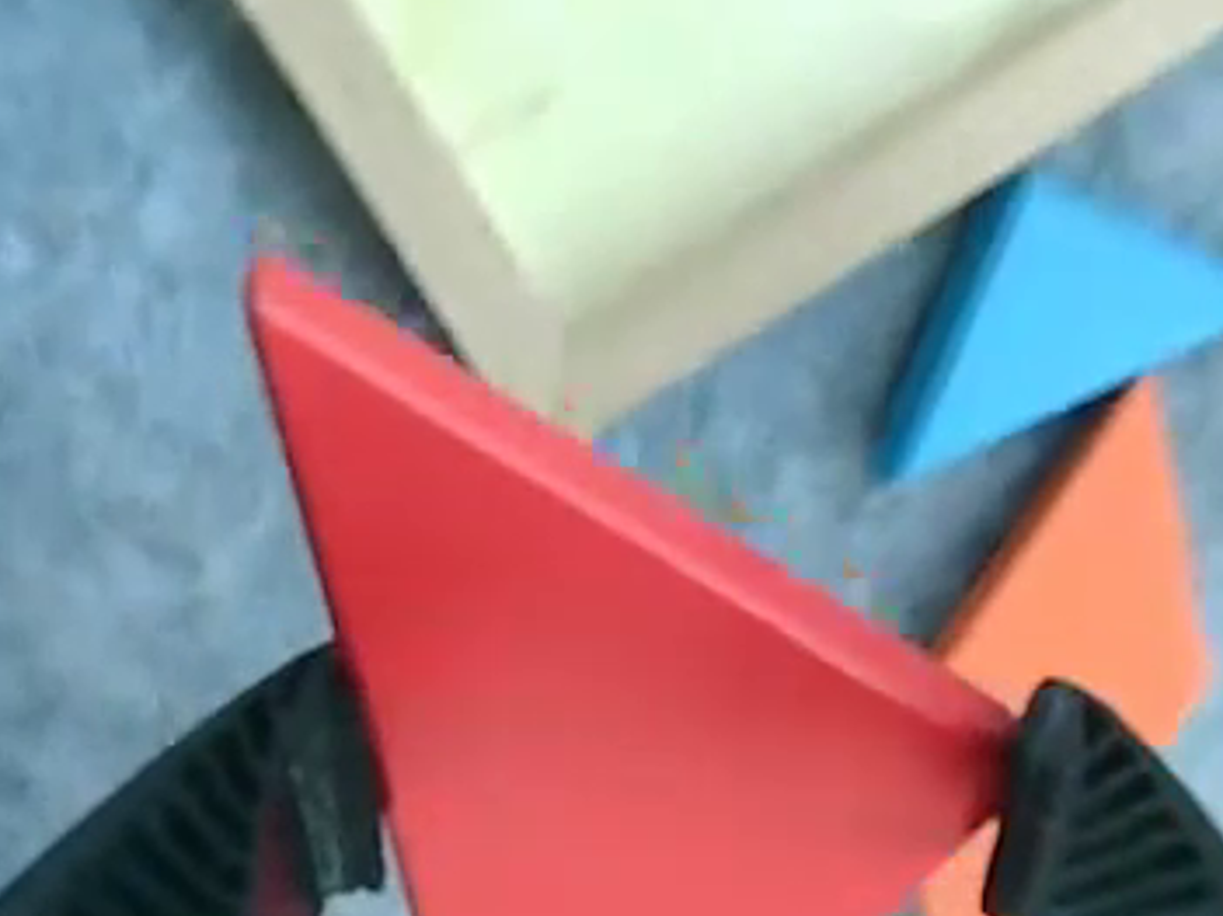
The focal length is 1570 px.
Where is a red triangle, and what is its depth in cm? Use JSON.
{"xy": [674, 774], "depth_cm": 11.8}
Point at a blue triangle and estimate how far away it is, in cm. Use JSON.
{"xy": [1071, 297], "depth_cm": 16.6}
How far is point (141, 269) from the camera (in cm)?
15.9
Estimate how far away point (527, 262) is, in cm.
16.1
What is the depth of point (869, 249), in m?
0.162
